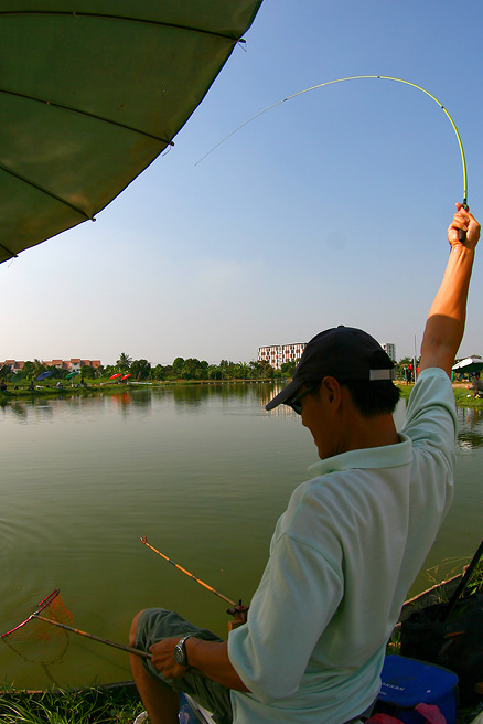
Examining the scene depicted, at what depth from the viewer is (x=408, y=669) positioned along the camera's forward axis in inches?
93.5

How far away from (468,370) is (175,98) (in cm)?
3406

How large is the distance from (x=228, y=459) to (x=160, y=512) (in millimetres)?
4337

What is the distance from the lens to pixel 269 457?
1193cm

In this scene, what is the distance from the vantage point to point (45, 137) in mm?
1787

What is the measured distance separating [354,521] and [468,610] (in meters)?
2.04

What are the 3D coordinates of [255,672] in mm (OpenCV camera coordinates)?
(30, 715, 1223)

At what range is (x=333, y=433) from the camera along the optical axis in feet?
4.68

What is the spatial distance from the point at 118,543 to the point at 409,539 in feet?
17.6

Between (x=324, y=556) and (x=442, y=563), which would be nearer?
(x=324, y=556)

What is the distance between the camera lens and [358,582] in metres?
1.23

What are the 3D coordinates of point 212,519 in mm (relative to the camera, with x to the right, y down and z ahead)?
(-396, 2096, 7064)

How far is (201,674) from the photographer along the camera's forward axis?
1601mm

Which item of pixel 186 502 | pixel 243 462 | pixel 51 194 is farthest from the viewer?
pixel 243 462

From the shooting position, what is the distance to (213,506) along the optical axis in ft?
25.3

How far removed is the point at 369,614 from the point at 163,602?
3817 mm

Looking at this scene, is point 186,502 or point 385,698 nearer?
point 385,698

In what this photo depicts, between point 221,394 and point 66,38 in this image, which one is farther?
point 221,394

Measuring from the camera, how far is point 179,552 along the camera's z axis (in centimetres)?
584

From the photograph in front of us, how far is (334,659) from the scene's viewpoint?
1405 millimetres

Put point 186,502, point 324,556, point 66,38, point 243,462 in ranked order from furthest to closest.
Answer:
point 243,462 > point 186,502 > point 66,38 > point 324,556

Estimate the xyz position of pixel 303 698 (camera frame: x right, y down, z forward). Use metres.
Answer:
(0.17, 0.92, 1.46)

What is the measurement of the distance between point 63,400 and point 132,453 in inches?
1176
